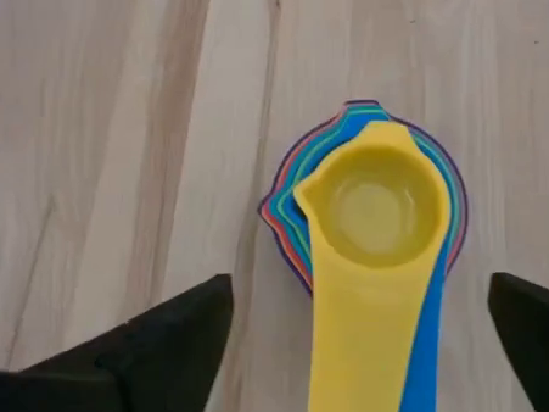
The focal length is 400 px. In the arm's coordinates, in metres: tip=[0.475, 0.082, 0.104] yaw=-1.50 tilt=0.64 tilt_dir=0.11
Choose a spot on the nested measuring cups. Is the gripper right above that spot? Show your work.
Nested measuring cups: pixel (369, 220)
Going straight down, the gripper lands at: (354, 299)
Error right in the image ≈ 0.007 m
Error up in the image ≈ 0.032 m
Image right, in the arm's axes = (cos(yaw), sin(yaw)) = (cos(-1.50), sin(-1.50)) = (0.071, -0.997)
Image up, in the arm's axes = (-sin(yaw), cos(yaw)) = (0.997, 0.071)
Move = error right · image right + error up · image up = 0.007 · (0.071, -0.997) + 0.032 · (0.997, 0.071) = (0.032, -0.005) m
Target = tip + move = (0.475, 0.082) + (0.032, -0.005) = (0.507, 0.077) m
Length of the move = √(0.032² + (-0.005)²) = 0.032 m
Lined up (within 0.02 m)? 0.032 ≥ 0.02, so no
